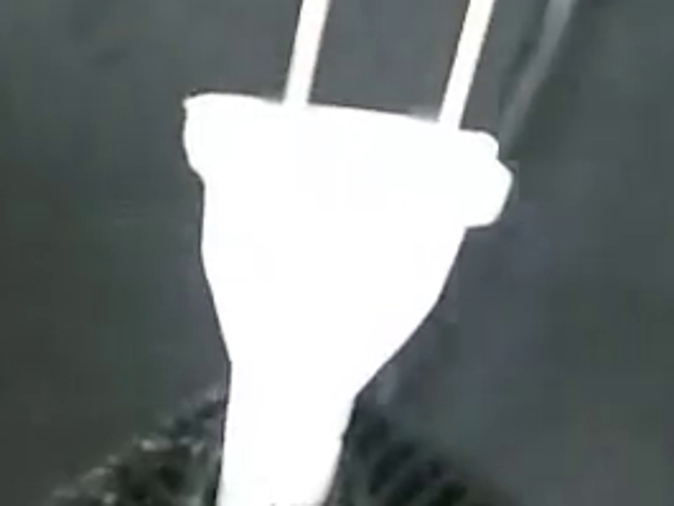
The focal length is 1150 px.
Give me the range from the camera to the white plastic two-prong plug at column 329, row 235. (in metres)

Seen from the camera, the white plastic two-prong plug at column 329, row 235 lies at a depth of 0.107 m.

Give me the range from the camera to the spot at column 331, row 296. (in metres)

Seen from the camera, the spot at column 331, row 296 lies at a depth of 0.110 m.

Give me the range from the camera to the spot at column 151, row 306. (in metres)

Seen from the camera, the spot at column 151, row 306 lies at a depth of 0.172 m.

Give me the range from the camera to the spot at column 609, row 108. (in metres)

Seen from the camera, the spot at column 609, row 108 lies at a depth of 0.165 m.

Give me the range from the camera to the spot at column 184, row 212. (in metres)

Seen from the camera, the spot at column 184, row 212 lies at a depth of 0.168 m.

